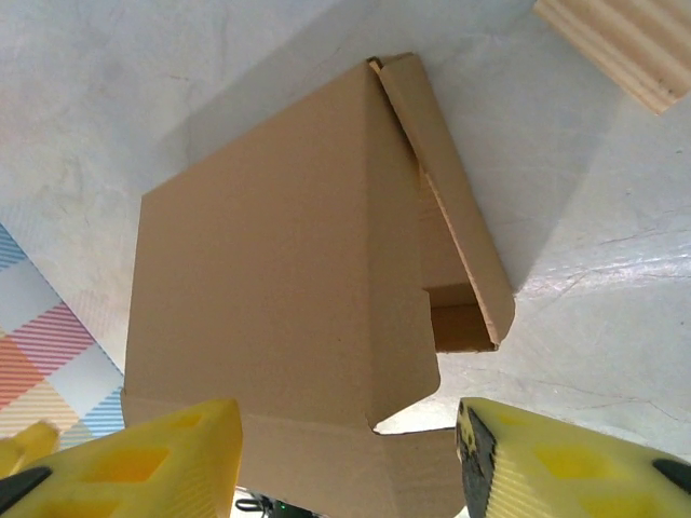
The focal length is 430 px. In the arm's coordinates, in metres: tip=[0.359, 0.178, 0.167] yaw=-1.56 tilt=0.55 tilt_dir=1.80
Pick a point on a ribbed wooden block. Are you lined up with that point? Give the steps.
Ribbed wooden block: at (620, 43)
Going straight down, the gripper lands at: (509, 183)
Offset right in the image ≈ 0.028 m
Offset up in the image ≈ 0.063 m
Image right, in the arm's axes = (cos(yaw), sin(yaw)) = (cos(-1.56), sin(-1.56)) = (0.011, -1.000)
Image up, in the arm's axes = (-sin(yaw), cos(yaw)) = (1.000, 0.011)
Move = offset right × image right + offset up × image up = 0.028 × (0.011, -1.000) + 0.063 × (1.000, 0.011) = (0.063, -0.027) m
New position = tip + move = (0.359, 0.178) + (0.063, -0.027) = (0.422, 0.151) m
Length of the move = √(0.063² + (-0.027)²) = 0.069 m
Lined up (within 0.02 m)? 0.069 ≥ 0.02, so no
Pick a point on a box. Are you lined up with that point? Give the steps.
Box: at (269, 280)
Going straight down, the gripper lands at: (509, 183)
Offset right in the image ≈ -0.078 m
Offset up in the image ≈ -0.029 m
Image right, in the arm's axes = (cos(yaw), sin(yaw)) = (cos(-1.56), sin(-1.56)) = (0.011, -1.000)
Image up, in the arm's axes = (-sin(yaw), cos(yaw)) = (1.000, 0.011)
Move = offset right × image right + offset up × image up = -0.078 × (0.011, -1.000) + (-0.029) × (1.000, 0.011) = (-0.030, 0.078) m
New position = tip + move = (0.359, 0.178) + (-0.030, 0.078) = (0.329, 0.256) m
Length of the move = √((-0.030)² + 0.078²) = 0.084 m
Lined up (within 0.02 m)? 0.084 ≥ 0.02, so no
